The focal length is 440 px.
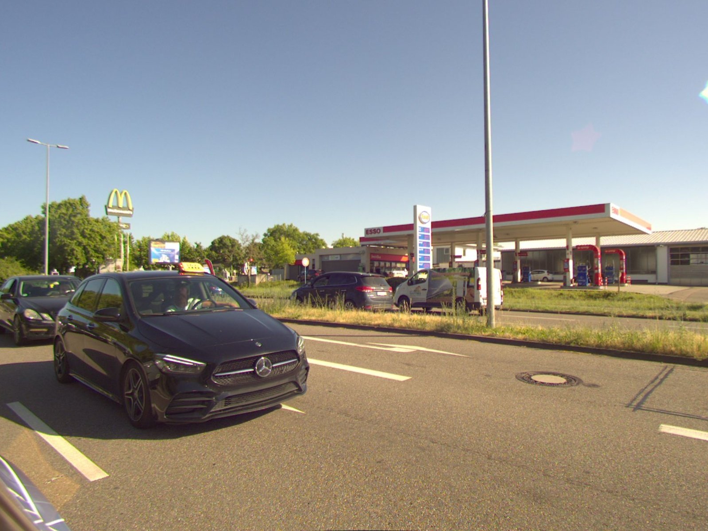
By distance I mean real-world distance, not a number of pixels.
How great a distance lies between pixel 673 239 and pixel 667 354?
52267 millimetres

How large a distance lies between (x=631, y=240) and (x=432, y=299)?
44.9m

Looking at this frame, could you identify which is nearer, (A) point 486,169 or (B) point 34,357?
(B) point 34,357

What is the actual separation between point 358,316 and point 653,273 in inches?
1913

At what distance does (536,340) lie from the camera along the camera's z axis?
8.49m

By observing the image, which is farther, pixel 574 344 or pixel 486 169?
pixel 486 169

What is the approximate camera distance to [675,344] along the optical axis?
713 cm

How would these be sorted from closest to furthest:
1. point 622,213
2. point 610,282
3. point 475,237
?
point 622,213 → point 610,282 → point 475,237

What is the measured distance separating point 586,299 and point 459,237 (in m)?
19.8

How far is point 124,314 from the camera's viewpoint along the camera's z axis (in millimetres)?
4801

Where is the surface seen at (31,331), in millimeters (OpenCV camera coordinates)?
(-6654, 1329, 9374)

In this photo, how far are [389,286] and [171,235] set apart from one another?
6520 cm

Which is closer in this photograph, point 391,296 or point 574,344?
point 574,344

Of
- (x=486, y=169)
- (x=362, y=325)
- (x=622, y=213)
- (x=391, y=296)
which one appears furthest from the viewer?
(x=622, y=213)

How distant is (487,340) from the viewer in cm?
898

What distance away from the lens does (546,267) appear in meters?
55.7

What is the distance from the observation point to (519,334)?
8864 mm

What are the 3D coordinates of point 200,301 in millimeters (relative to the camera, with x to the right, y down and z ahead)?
(-2173, 490, 6366)

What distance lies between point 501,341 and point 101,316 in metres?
7.04

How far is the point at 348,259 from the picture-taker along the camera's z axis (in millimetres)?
57030

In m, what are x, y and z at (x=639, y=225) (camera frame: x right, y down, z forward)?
(24.70, -3.40, 37.37)

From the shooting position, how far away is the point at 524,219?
113ft

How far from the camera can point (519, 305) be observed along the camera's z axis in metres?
16.7
